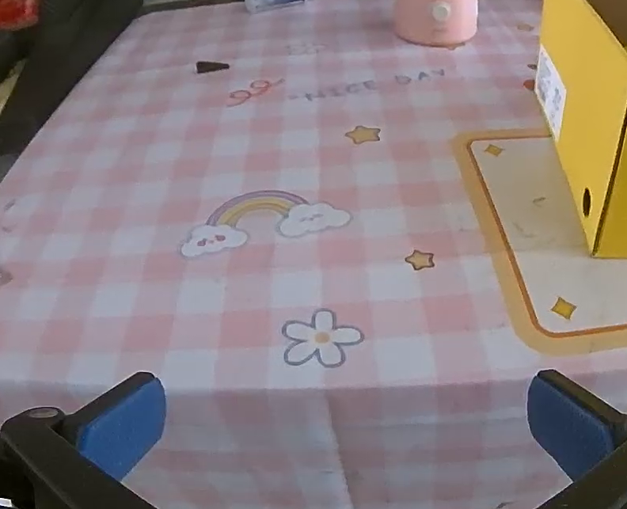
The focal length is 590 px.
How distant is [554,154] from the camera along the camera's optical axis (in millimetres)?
402

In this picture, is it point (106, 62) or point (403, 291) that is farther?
point (106, 62)

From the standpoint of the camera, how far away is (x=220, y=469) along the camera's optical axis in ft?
0.997

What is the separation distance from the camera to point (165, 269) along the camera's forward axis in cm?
34.7

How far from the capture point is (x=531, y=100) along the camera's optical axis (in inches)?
18.38

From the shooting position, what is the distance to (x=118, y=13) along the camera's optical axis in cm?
68.7

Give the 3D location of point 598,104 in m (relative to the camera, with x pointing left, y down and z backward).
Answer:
(-0.161, -0.085, -0.300)

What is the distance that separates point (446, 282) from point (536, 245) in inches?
2.54

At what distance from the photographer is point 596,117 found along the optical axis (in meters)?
0.307

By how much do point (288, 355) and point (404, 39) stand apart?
41.1cm

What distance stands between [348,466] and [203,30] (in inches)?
21.21

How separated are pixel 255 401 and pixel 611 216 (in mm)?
214

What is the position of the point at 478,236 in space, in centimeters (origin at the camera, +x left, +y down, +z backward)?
(-9.8, -1.1, -34.4)

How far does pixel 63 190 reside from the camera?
0.423 meters

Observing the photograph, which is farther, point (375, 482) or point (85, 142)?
point (85, 142)

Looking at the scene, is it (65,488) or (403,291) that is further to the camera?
(403,291)

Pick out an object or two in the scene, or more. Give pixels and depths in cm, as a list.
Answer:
- table [220,165]: 42.6 cm
- tiny dark wedge [210,67]: 55.9 cm

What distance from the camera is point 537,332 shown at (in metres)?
0.286
